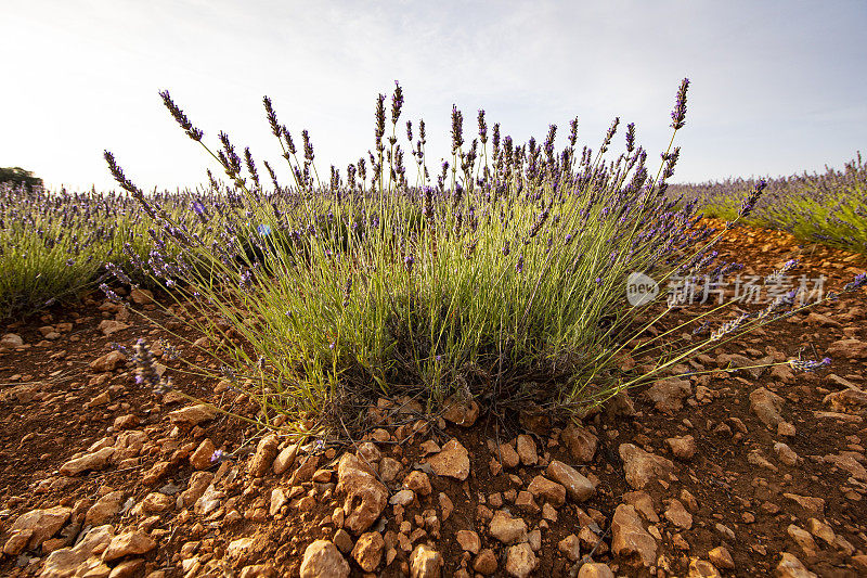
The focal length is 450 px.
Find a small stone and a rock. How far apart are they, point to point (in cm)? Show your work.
Small stone: at (41, 524), depth ≈ 47.0 cm
Rock: at (360, 493), depth ≈ 46.1 cm
Difference in the image plane ≈ 33.9 cm
Depth difference = 47.0 − 46.1 = 0.9 cm
Distance = √(difference in the image plane² + depth difference²) = √(33.9² + 0.9²) = 33.9 cm
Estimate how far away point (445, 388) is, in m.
0.589
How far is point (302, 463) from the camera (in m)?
0.506
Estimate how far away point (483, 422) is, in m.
0.598
